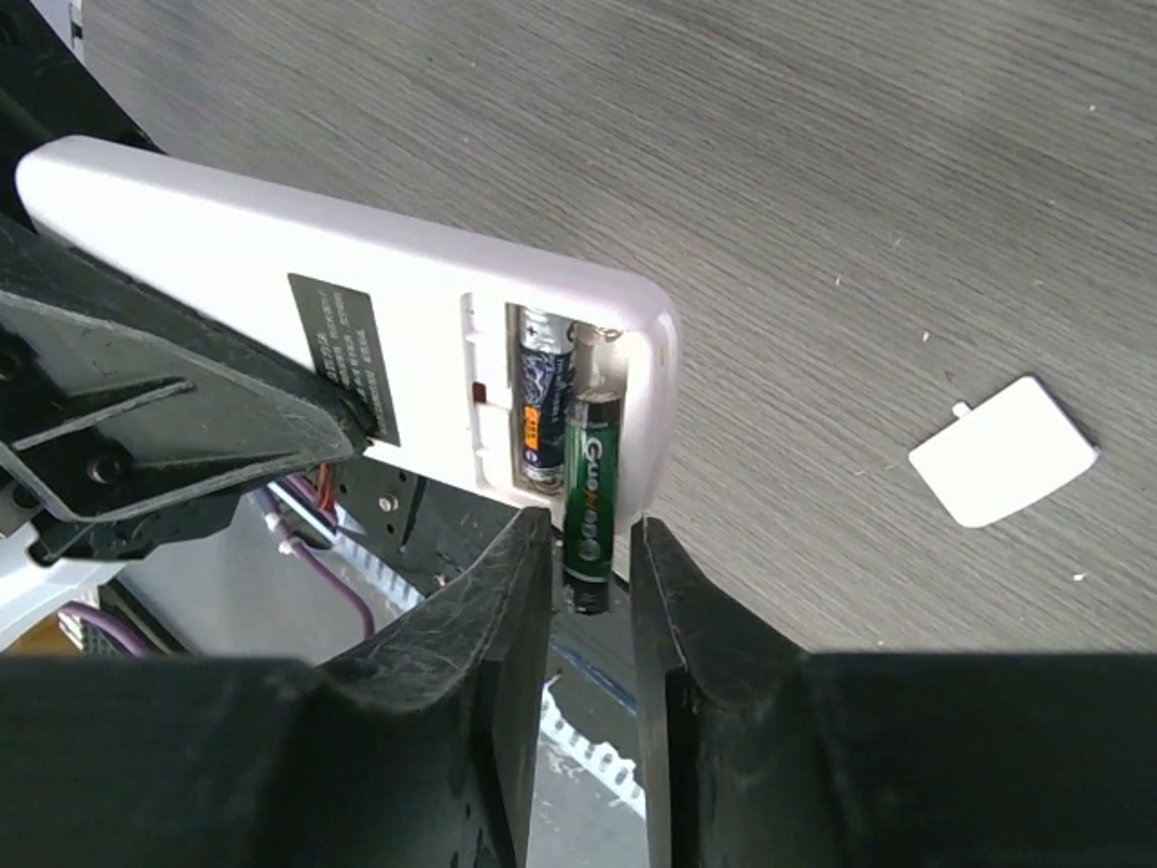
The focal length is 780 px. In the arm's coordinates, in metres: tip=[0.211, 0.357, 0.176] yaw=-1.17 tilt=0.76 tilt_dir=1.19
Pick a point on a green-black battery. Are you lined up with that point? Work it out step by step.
Green-black battery: pixel (592, 480)
Spot straight below the gripper: (588, 524)
Gap right in the picture ≈ 0.006 m
Gap up in the picture ≈ 0.014 m
Picture right, in the arm's axes = (cos(yaw), sin(yaw)) = (cos(-1.17), sin(-1.17)) = (0.390, -0.921)
Picture up, in the arm's axes = (-sin(yaw), cos(yaw)) = (0.921, 0.390)
Move = gap right × picture right + gap up × picture up = 0.006 × (0.390, -0.921) + 0.014 × (0.921, 0.390) = (0.015, 0.000) m
New position = tip + move = (0.211, 0.357) + (0.015, 0.000) = (0.226, 0.357) m
Length of the move = √(0.015² + 0.000²) = 0.015 m
Lined up (within 0.02 m)? 0.015 < 0.02, so yes
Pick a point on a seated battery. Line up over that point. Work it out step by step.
Seated battery: pixel (541, 407)
Spot straight below the gripper: (588, 524)
Gap right in the picture ≈ -0.005 m
Gap up in the picture ≈ 0.025 m
Picture right, in the arm's axes = (cos(yaw), sin(yaw)) = (cos(-1.17), sin(-1.17)) = (0.390, -0.921)
Picture up, in the arm's axes = (-sin(yaw), cos(yaw)) = (0.921, 0.390)
Move = gap right × picture right + gap up × picture up = -0.005 × (0.390, -0.921) + 0.025 × (0.921, 0.390) = (0.021, 0.014) m
New position = tip + move = (0.211, 0.357) + (0.021, 0.014) = (0.232, 0.371) m
Length of the move = √(0.021² + 0.014²) = 0.025 m
Lined up before moving (within 0.02 m)? 0.025 ≥ 0.02, so no
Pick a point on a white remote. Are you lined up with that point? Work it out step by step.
White remote: pixel (376, 272)
Spot straight below the gripper: (588, 524)
Gap right in the picture ≈ -0.027 m
Gap up in the picture ≈ 0.048 m
Picture right, in the arm's axes = (cos(yaw), sin(yaw)) = (cos(-1.17), sin(-1.17)) = (0.390, -0.921)
Picture up, in the arm's axes = (-sin(yaw), cos(yaw)) = (0.921, 0.390)
Move = gap right × picture right + gap up × picture up = -0.027 × (0.390, -0.921) + 0.048 × (0.921, 0.390) = (0.034, 0.044) m
New position = tip + move = (0.211, 0.357) + (0.034, 0.044) = (0.245, 0.401) m
Length of the move = √(0.034² + 0.044²) = 0.056 m
Lined up (within 0.02 m)? 0.056 ≥ 0.02, so no
